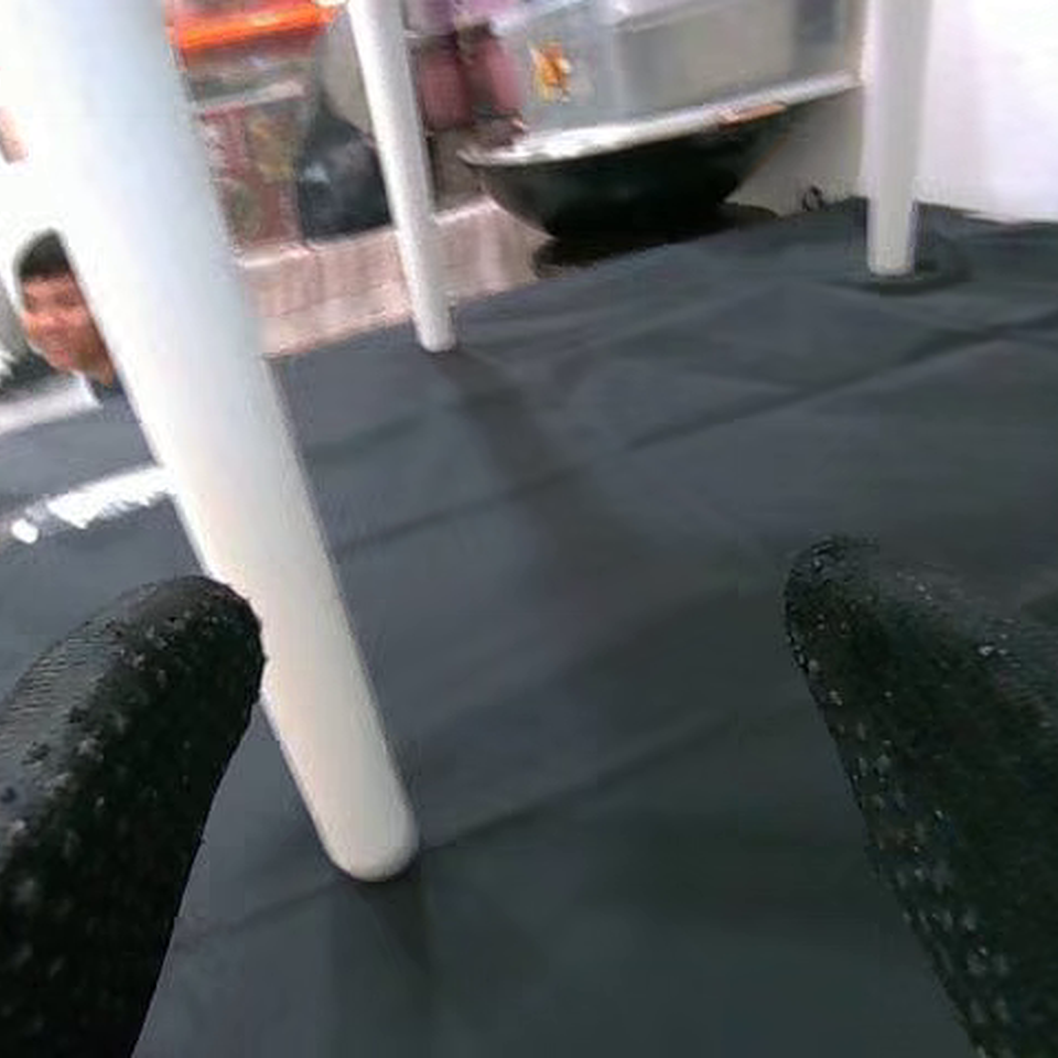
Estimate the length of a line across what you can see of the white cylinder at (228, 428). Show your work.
True span ≈ 2.8 cm
Endpoints: (154, 452), (283, 412)
Span in pixels = √((283 − 154)² + (452 − 412)²) = 135 px
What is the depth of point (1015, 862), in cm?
6.6
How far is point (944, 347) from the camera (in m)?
0.524
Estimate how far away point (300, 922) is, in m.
0.249
